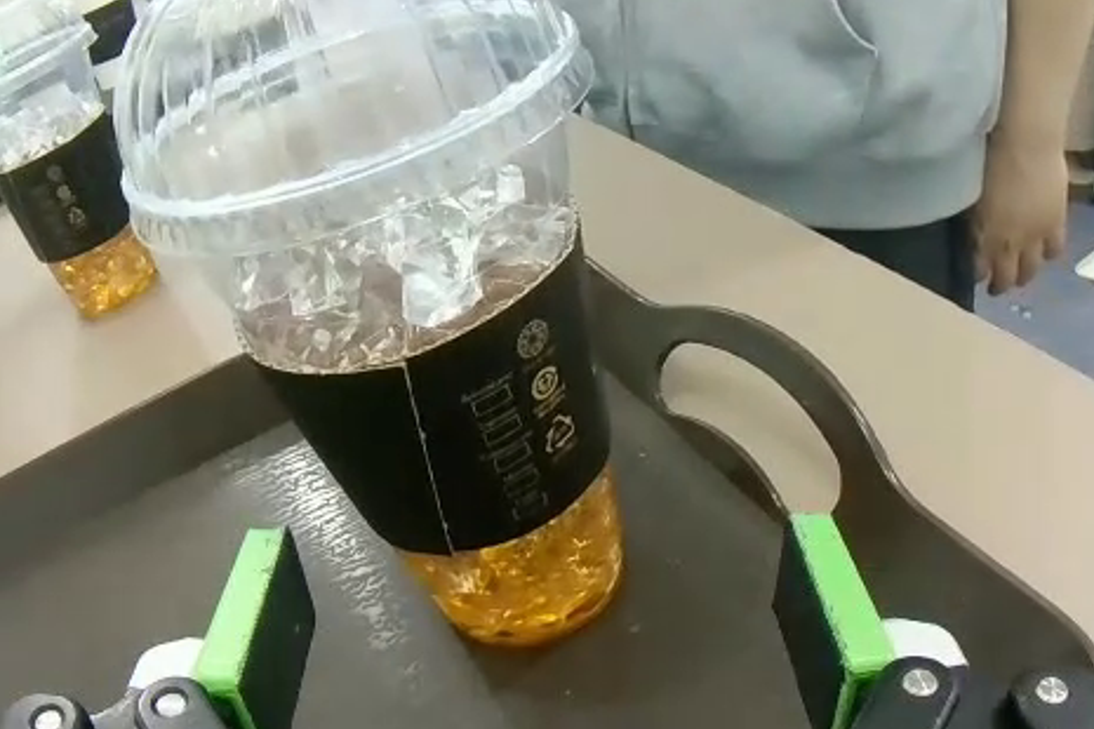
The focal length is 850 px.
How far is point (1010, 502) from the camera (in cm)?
23.3
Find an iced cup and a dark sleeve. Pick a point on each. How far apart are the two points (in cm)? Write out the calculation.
Iced cup: at (431, 283), depth ≈ 14.2 cm
Dark sleeve: at (469, 424), depth ≈ 15.9 cm
Offset across the image ≈ 2.7 cm
Depth offset = 15.9 − 14.2 = 1.7 cm
Straight-line distance = √(offset across the image² + depth offset²) = √(2.7² + 1.7²) = 3.2 cm
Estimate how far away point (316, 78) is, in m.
0.12
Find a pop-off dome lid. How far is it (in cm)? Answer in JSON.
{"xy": [351, 45], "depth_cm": 12.4}
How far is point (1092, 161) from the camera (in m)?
1.89
